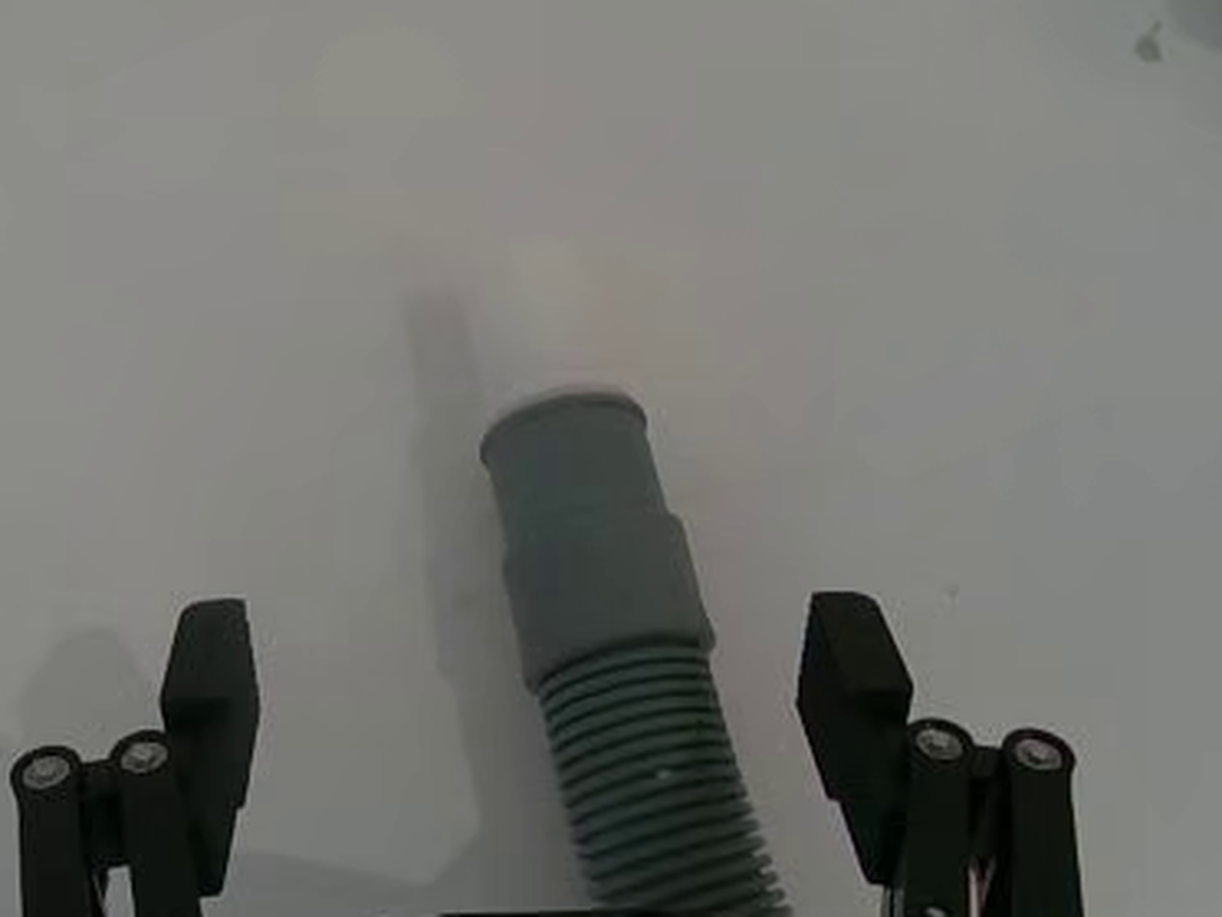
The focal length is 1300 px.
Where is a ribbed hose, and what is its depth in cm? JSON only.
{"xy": [652, 783], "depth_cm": 16.8}
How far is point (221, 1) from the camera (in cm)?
27.0
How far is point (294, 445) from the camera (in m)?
0.225
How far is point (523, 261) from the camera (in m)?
0.240
